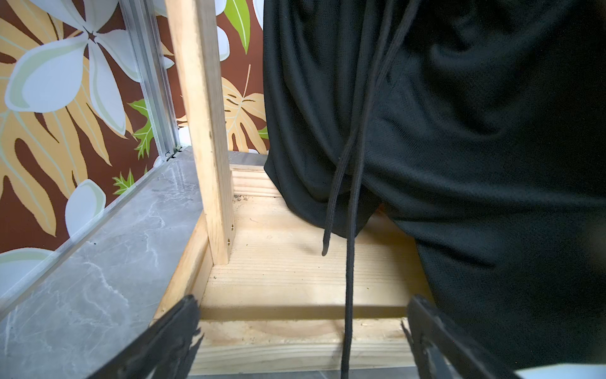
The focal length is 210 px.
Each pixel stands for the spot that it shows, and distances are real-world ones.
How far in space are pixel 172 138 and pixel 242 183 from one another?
0.892 ft

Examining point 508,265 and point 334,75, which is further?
point 334,75

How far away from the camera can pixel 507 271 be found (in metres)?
0.14

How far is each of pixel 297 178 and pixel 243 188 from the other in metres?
0.11

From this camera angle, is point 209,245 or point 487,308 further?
point 209,245

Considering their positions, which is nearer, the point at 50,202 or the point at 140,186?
the point at 50,202

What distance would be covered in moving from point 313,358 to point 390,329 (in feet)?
0.20

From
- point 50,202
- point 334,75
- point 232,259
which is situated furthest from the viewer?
point 50,202

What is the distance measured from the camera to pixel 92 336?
0.602ft

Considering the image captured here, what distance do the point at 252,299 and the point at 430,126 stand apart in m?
0.22

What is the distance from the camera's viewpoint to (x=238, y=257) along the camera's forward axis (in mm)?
255

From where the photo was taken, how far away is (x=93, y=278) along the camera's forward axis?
224 mm

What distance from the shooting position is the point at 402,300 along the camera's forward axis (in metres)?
0.23

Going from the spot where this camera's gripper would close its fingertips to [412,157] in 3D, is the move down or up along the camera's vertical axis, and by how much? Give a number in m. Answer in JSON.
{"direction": "up", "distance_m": 0.072}

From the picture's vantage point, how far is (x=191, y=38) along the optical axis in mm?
128

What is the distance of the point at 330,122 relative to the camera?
214mm

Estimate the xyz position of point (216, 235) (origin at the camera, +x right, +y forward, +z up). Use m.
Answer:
(-0.088, 0.220, -0.046)

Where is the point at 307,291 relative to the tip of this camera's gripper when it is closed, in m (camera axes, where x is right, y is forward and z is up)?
(0.006, 0.134, -0.054)

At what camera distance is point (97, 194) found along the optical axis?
34.3 centimetres

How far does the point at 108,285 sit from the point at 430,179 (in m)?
0.32

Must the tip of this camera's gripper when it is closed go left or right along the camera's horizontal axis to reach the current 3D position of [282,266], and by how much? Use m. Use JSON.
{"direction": "left", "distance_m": 0.022}

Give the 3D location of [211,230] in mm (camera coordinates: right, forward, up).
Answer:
(-92, 216, -41)

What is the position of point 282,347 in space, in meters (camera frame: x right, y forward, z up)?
(-0.014, 0.150, -0.106)

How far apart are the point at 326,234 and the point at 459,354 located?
0.526ft

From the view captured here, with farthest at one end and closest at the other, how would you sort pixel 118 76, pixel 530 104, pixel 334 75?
1. pixel 118 76
2. pixel 334 75
3. pixel 530 104

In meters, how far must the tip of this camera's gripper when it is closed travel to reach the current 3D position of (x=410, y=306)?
0.05

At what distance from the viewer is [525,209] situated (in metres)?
0.13
